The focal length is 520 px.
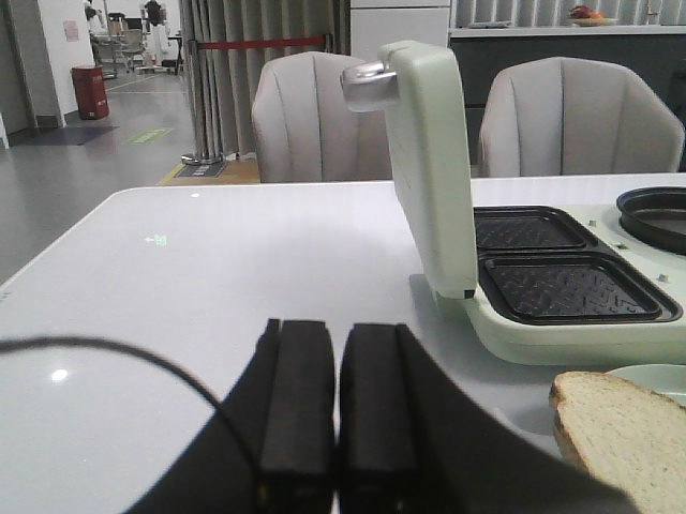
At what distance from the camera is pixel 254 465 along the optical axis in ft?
0.23

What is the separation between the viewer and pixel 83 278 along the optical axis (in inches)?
22.86

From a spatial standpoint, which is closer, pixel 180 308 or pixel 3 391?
pixel 3 391

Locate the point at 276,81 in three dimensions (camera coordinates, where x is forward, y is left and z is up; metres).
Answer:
(1.646, 0.212, 0.473)

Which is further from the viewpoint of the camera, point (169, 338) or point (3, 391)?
point (169, 338)

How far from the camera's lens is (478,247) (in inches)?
19.52

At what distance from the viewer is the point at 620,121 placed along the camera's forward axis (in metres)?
1.31

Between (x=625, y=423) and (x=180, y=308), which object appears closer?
(x=625, y=423)

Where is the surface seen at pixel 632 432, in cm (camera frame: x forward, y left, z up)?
(32.1, -17.5, -12.1)

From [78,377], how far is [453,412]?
1.385 feet

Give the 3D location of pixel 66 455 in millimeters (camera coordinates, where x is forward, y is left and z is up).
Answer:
(347, 181, -146)

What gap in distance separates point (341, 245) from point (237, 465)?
587mm

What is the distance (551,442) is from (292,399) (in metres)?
0.32

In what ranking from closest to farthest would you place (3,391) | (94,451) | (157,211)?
1. (94,451)
2. (3,391)
3. (157,211)

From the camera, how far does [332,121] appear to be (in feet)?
5.69

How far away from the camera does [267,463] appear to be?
0.07 meters

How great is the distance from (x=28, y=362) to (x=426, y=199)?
1.174 ft

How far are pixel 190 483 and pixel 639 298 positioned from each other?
427 millimetres

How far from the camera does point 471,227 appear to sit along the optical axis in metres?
0.34

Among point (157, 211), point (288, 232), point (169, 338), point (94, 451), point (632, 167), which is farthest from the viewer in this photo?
point (632, 167)

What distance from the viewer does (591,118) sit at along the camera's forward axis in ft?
4.40

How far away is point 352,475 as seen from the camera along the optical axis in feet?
0.25

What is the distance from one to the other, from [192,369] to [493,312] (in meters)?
0.24
